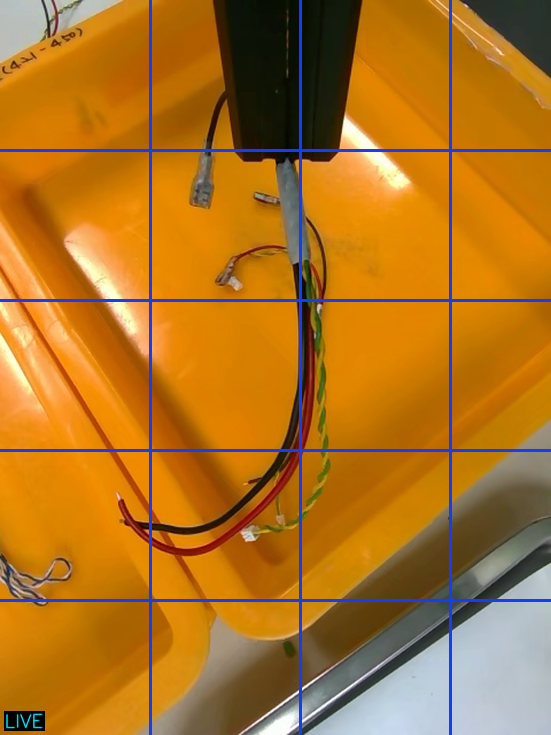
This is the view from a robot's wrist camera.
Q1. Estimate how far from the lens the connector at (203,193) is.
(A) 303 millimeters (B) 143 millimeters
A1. A

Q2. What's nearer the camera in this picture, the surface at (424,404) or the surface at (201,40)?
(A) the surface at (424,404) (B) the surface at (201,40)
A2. A

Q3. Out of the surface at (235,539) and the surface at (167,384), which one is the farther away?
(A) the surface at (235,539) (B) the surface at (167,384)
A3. B

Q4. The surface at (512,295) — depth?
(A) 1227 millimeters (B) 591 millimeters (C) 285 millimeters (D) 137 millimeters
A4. C

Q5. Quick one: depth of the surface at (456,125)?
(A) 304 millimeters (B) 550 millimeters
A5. A

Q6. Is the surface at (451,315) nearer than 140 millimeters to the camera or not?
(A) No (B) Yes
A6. A

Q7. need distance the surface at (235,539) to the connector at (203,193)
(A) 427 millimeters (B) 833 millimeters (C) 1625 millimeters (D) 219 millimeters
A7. D

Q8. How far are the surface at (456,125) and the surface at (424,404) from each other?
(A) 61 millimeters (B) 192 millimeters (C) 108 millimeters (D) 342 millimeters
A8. B

